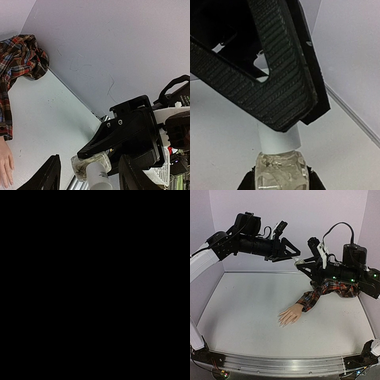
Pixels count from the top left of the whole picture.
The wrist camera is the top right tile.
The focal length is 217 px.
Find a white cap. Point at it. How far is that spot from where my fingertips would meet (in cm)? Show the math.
Where the fingertips would meet: at (287, 178), depth ≈ 9.4 cm
White cap: at (279, 140), depth ≈ 8.2 cm
Ahead = object depth - fingertip depth = 8.2 - 9.4 = -1.2 cm
Right of the fingertips ≈ -0.3 cm
Down from the fingertips ≈ -2.4 cm
Total distance = sqrt(ahead^2 + right^2 + down^2) = sqrt((-1.2)^2 + (-0.3)^2 + (-2.4)^2) = 2.7 cm
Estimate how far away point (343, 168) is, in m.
0.56
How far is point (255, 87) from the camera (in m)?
0.07
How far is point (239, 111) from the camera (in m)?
0.67
